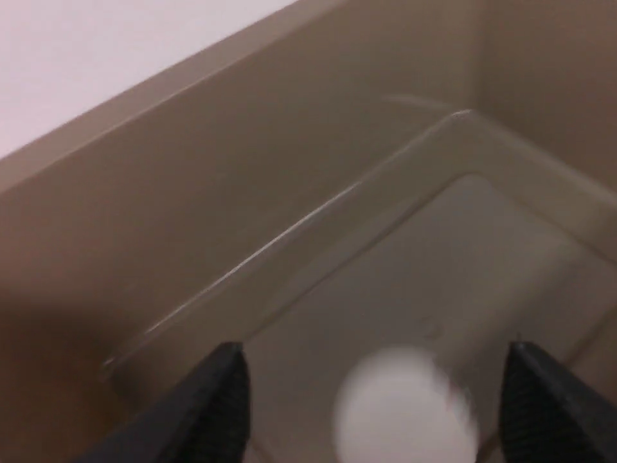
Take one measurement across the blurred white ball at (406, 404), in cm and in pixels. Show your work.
Physical size ~ 5.3 cm
Edges: (335, 404), (470, 404)
Apparent size = 470 - 335 = 135 px
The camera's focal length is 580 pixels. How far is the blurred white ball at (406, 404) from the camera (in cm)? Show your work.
Depth = focal length * physical size / apparent size = 580 * 5.3 / 135 = 22.8 cm
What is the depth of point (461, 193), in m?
0.295
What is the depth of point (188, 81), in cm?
20.3
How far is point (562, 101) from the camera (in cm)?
27.6
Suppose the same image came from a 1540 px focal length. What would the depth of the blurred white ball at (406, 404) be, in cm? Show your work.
Depth = focal length * physical size / apparent size = 1540 * 5.3 / 135 = 60.5 cm
